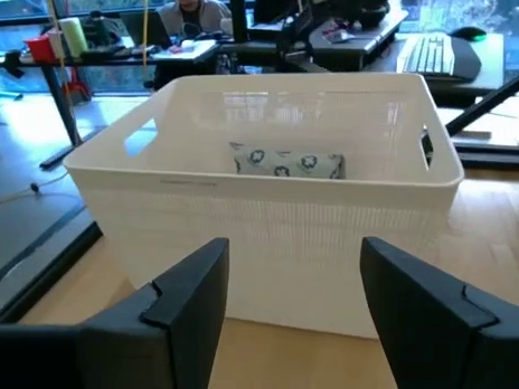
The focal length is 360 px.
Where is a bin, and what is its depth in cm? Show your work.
Pixel: (294, 255)
Edges: (88, 205), (450, 205)
Apparent size = 450 − 88 = 362 px
True size ≈ 33.8 cm
Depth = focal length × true size ÷ apparent size = 360 × 33.8 ÷ 362 = 33.6 cm
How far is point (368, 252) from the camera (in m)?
0.100
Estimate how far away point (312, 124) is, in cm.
52.7
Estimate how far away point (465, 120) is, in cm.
62.7
